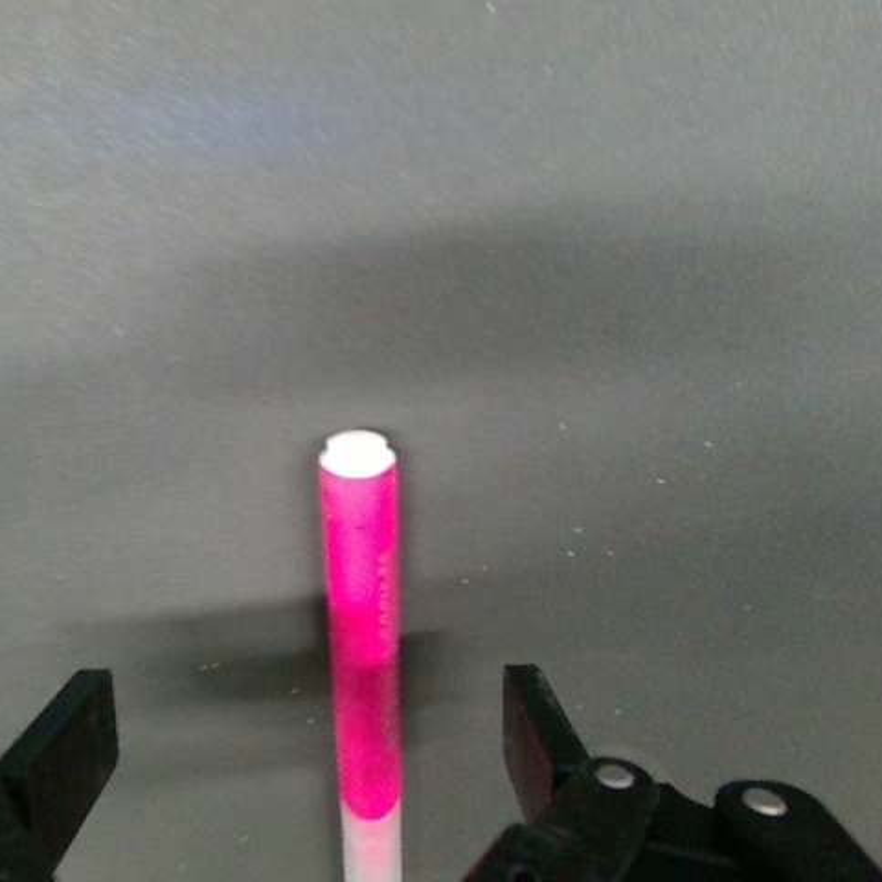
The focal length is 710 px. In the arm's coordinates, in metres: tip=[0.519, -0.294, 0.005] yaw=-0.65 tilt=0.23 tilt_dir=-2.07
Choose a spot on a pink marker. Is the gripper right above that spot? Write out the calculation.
Pink marker: at (357, 463)
Going straight down, the gripper lands at: (313, 681)
Error right in the image ≈ 0.011 m
Error up in the image ≈ 0.061 m
Image right, in the arm's axes = (cos(yaw), sin(yaw)) = (cos(-0.65), sin(-0.65)) = (0.796, -0.605)
Image up, in the arm's axes = (-sin(yaw), cos(yaw)) = (0.605, 0.796)
Move = error right × image right + error up × image up = 0.011 × (0.796, -0.605) + 0.061 × (0.605, 0.796) = (0.046, 0.042) m
New position = tip + move = (0.519, -0.294) + (0.046, 0.042) = (0.565, -0.252) m
Distance to move = √(0.046² + 0.042²) = 0.062 m
Lined up (within 0.02 m)? 0.062 ≥ 0.02, so no
